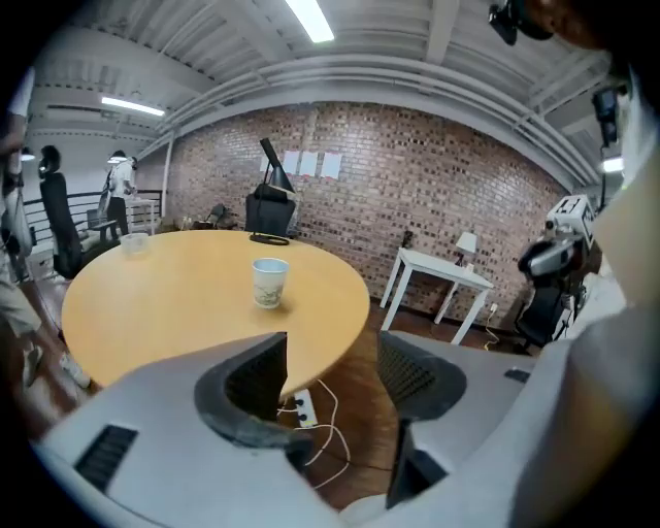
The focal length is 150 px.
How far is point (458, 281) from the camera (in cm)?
102.2
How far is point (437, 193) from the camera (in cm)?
138.8
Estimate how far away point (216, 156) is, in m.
1.972
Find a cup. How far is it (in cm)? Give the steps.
Location: (269, 275)
Edge pixels: (254, 283), (284, 283)
Span in pixels = 284 - 254 = 30 px
True span ≈ 5.7 cm
Distance = focal length * true span / span in pixels = 150 * 5.7 / 30 = 28.5 cm
